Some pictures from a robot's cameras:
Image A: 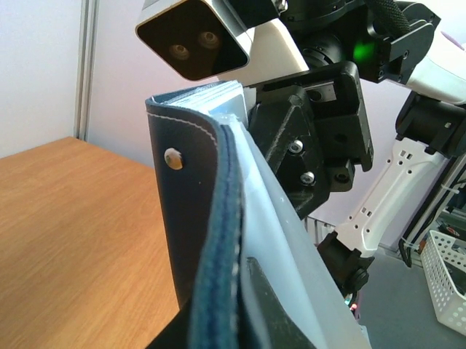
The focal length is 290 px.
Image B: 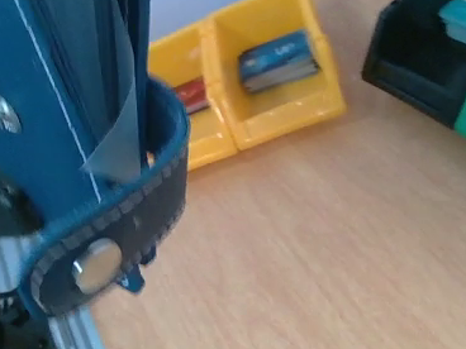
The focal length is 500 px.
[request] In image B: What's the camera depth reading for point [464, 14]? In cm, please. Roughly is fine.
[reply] 51 cm.
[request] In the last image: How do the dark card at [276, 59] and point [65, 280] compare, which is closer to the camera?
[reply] Point [65, 280].
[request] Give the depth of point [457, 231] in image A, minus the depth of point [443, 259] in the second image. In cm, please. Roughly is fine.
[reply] 61 cm.
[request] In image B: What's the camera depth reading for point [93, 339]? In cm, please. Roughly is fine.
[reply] 51 cm.
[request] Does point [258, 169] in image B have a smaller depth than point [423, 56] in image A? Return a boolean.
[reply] False
